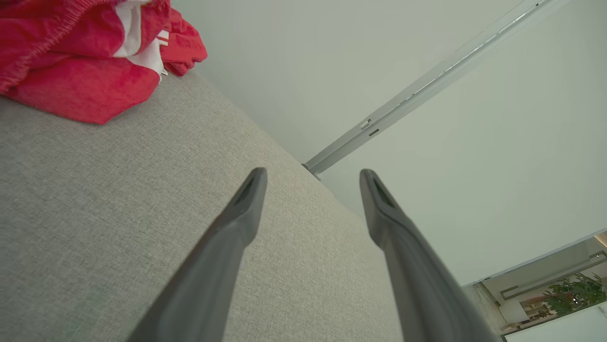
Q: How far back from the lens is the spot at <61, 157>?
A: About 16.5 cm.
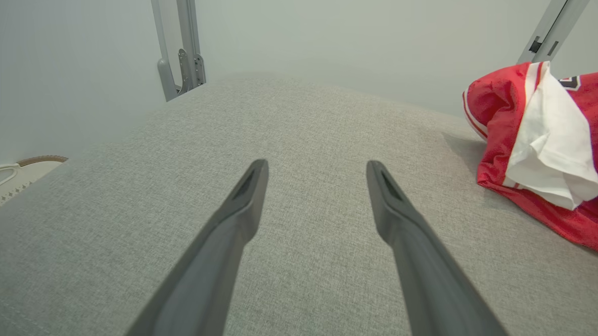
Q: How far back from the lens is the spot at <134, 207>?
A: About 22.5 cm.
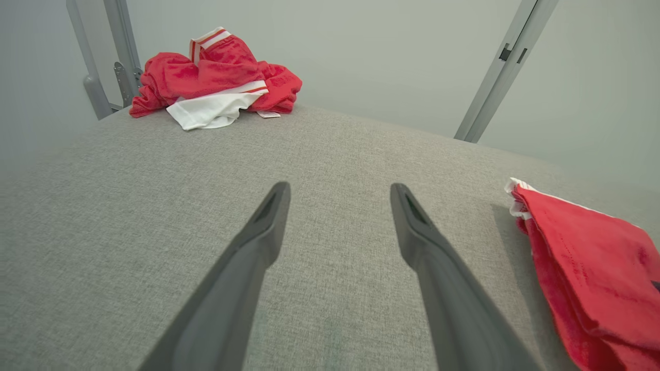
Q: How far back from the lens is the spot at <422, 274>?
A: About 7.5 cm.
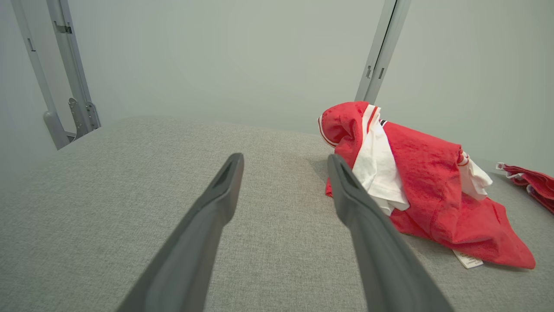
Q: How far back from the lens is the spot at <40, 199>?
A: About 23.8 cm.
